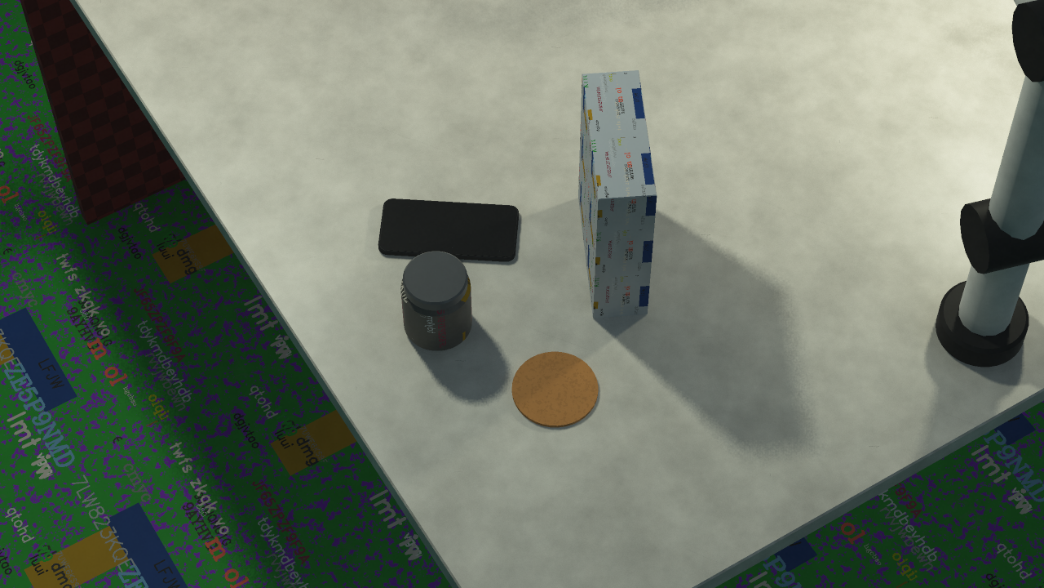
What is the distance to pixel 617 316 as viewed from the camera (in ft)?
8.121

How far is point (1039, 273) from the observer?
2507mm

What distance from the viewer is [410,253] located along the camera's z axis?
2.516 metres

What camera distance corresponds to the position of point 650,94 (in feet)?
8.693

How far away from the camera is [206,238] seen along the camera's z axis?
3.453 m

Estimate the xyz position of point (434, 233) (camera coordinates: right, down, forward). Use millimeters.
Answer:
(-99, -69, 2529)

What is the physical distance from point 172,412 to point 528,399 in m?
1.014

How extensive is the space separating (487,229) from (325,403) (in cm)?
83.1

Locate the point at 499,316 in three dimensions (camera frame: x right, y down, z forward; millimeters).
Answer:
(-25, 25, 2477)

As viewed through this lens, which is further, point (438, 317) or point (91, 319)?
point (91, 319)

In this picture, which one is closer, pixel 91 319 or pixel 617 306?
pixel 617 306

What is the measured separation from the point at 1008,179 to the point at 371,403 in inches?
28.17

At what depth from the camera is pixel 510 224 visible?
2.536m

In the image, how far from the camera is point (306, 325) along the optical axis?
8.107 ft

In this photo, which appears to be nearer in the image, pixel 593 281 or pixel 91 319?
pixel 593 281

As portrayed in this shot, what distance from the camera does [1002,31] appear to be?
8.863 ft

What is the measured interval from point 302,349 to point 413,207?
0.217m
